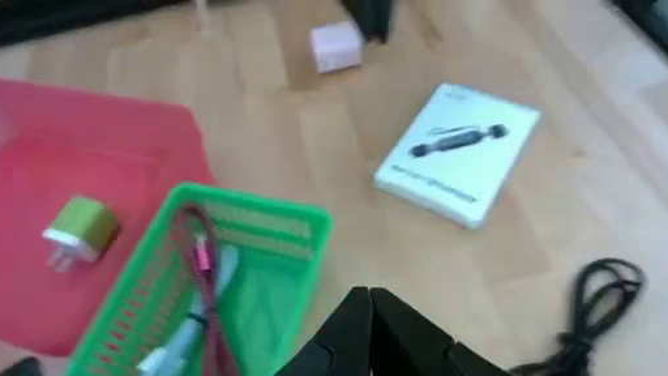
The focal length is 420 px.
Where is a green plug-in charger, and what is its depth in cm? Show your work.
Position in the image: (81, 233)
Edge pixels: (53, 265), (103, 205)
Size in pixels = √((103 - 53)² + (265 - 205)²) = 78 px
Actual size ≈ 6.2 cm
Distance from the camera = focal length × actual size / size in pixels = 420 × 6.2 / 78 = 33.4 cm
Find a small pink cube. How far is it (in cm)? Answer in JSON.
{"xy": [335, 38], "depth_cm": 39.3}
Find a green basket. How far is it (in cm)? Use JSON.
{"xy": [278, 230], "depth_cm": 28.5}
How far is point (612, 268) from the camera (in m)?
0.271
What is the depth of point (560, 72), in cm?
37.6
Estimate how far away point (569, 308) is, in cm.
26.5
